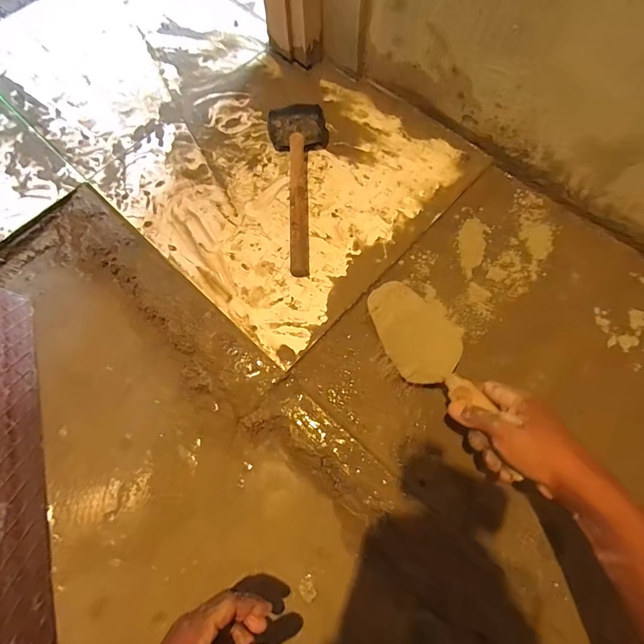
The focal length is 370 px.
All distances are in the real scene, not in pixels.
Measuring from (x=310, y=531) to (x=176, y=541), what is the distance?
17.9 cm

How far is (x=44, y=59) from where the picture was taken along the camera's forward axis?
72.9 cm

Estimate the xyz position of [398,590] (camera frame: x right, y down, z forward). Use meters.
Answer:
(0.094, 0.332, 0.456)

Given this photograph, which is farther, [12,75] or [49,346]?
[12,75]

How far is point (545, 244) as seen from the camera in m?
0.582

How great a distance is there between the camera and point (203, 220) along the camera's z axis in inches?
23.96

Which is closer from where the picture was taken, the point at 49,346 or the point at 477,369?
the point at 477,369

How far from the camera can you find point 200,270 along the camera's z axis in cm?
57.7

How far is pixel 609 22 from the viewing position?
0.417 meters

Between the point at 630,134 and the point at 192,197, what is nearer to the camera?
the point at 630,134

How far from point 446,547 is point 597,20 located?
2.119 feet

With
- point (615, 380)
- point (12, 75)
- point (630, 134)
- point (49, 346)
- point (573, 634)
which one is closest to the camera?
point (573, 634)

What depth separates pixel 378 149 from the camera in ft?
2.122

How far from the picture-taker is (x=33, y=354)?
0.582 meters

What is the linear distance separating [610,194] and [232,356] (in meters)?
0.601

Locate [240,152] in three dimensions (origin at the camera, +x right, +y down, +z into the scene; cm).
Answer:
(-14.6, -30.3, 65.7)

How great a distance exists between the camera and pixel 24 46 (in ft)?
2.431

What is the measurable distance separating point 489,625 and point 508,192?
0.614m

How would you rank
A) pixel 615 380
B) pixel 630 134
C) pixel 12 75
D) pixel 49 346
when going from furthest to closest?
pixel 12 75
pixel 49 346
pixel 615 380
pixel 630 134

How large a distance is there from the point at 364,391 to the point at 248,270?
0.842 feet

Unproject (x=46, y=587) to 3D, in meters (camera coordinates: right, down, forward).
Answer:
(-0.348, 0.336, 0.466)

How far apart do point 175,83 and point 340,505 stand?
803 mm

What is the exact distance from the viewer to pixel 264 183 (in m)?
0.632
